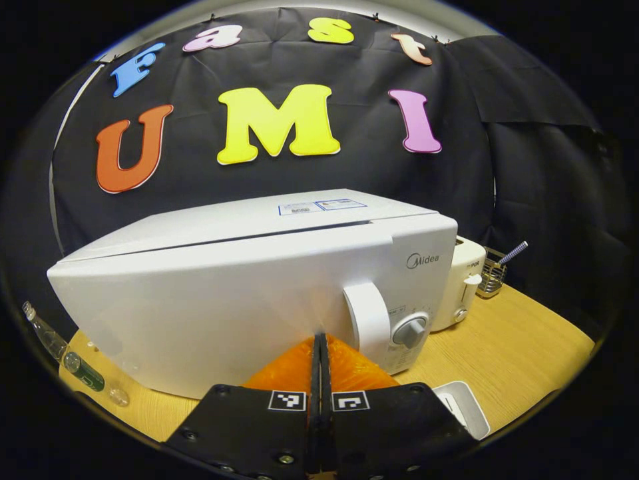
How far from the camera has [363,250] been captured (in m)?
0.12

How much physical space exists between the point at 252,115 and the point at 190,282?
0.58m

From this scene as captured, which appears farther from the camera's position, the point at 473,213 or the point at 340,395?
the point at 473,213

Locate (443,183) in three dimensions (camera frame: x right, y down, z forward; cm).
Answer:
(44.1, -23.0, 64.1)

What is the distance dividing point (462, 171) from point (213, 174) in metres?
0.84

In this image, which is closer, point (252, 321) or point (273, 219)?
point (252, 321)

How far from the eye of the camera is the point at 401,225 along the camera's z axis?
134 mm

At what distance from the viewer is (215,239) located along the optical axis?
0.12 m

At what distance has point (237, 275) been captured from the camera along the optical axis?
10.8 centimetres

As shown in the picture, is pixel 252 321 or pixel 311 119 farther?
pixel 311 119

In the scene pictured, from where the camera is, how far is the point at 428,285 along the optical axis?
15.0cm

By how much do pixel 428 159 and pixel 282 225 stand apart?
678mm

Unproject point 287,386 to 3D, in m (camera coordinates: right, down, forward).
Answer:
(-0.015, 0.078, 0.077)

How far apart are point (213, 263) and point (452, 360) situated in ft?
1.07

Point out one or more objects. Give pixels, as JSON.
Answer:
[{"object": "pale strip", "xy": [299, 7]}]

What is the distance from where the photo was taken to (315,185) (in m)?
0.57

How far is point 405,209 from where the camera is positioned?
0.574 feet

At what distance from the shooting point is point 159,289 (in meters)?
0.10
